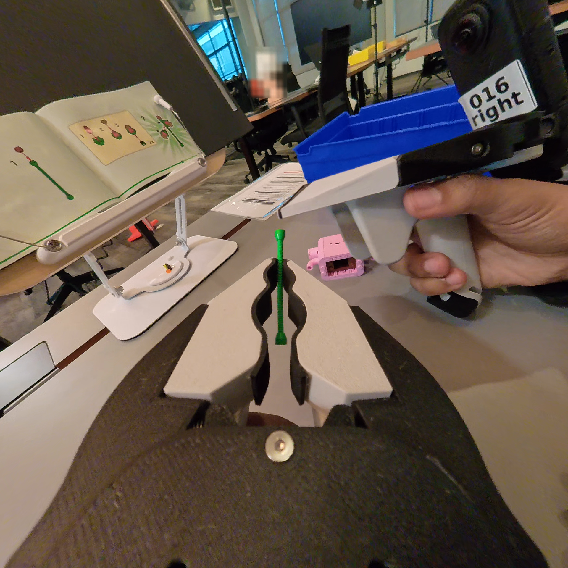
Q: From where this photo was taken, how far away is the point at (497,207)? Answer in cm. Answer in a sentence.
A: From the viewpoint of this photo, the point at (497,207) is 13.1 centimeters away.
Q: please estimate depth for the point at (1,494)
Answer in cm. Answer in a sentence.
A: In camera coordinates, the point at (1,494) has a depth of 20.5 centimeters.
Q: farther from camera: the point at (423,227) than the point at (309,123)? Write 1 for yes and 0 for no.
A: 0
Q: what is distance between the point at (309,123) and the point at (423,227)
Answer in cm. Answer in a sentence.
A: Taking depth into account, the point at (309,123) and the point at (423,227) are 245.1 centimeters apart.
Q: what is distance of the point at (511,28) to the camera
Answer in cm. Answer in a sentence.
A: The scene depth at the point at (511,28) is 12.9 centimeters.
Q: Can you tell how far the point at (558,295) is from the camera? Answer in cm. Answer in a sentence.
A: The z-distance from the camera to the point at (558,295) is 19.1 centimeters.
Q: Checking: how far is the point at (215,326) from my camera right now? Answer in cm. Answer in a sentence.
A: Along the camera's viewing axis, the point at (215,326) is 8.6 centimeters out.
